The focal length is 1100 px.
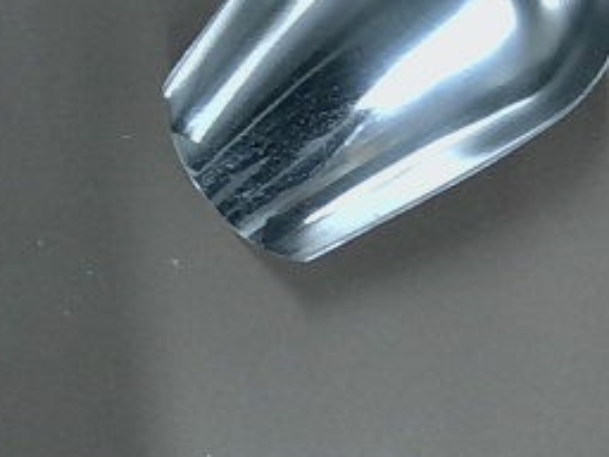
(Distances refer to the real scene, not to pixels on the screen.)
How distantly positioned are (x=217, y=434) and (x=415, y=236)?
9.0 centimetres

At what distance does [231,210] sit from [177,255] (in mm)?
25

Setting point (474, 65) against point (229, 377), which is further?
point (229, 377)

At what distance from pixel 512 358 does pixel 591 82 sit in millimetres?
93

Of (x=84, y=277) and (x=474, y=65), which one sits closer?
(x=474, y=65)

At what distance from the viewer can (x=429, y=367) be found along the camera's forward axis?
35.2cm

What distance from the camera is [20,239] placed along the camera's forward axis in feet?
1.163

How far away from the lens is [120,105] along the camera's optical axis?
355 mm

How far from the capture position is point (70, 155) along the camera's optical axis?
0.355m

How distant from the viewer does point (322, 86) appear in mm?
333

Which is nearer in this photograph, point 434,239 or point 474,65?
point 474,65

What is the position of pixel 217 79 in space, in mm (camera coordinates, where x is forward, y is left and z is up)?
(336, 26, 45)

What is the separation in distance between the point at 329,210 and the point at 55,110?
0.096 m

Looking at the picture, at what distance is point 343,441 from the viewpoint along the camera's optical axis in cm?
35.2

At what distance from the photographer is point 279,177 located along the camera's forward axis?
33.8 centimetres

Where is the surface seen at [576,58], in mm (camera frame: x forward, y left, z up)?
(321, -79, 49)

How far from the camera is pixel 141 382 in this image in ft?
1.159

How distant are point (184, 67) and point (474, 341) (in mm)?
126

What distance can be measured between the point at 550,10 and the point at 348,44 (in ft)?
0.200

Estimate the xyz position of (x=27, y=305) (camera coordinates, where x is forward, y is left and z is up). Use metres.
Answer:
(0.354, 0.089, -0.025)

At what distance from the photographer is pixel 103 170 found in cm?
35.4
